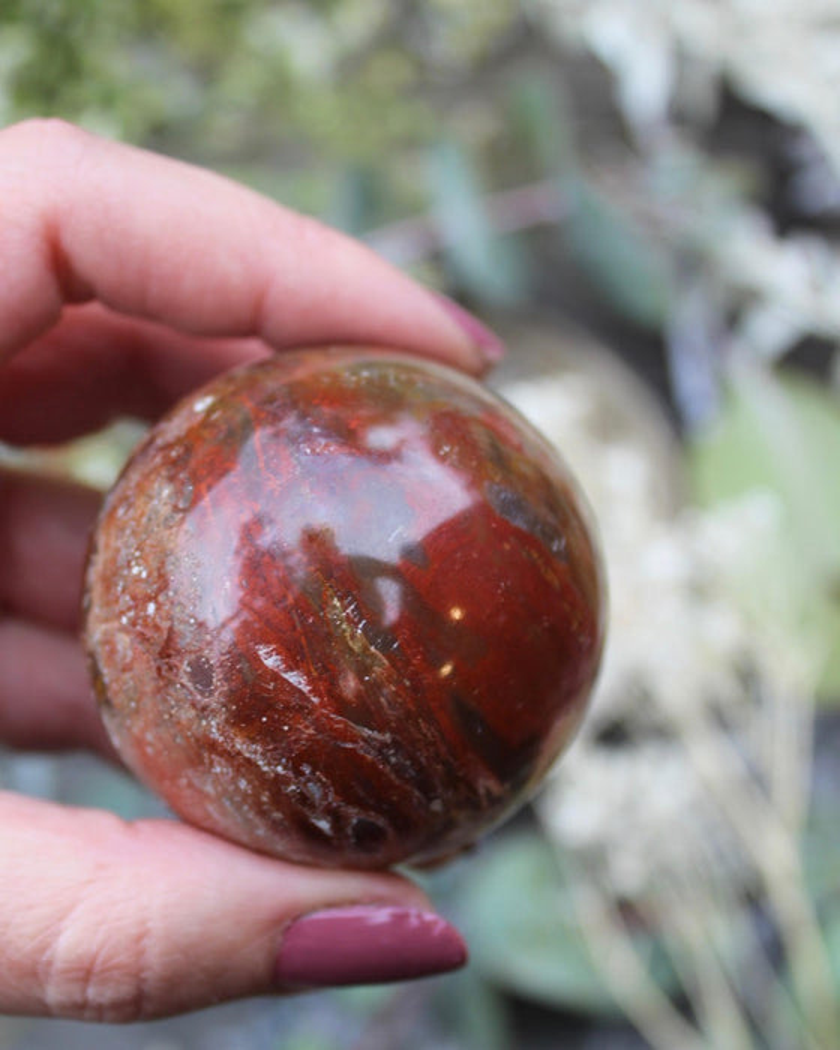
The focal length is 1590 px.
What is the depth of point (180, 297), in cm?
18.6
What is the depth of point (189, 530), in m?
0.15
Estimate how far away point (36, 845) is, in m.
0.16
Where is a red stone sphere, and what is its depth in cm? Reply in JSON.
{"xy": [342, 609], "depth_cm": 14.9}
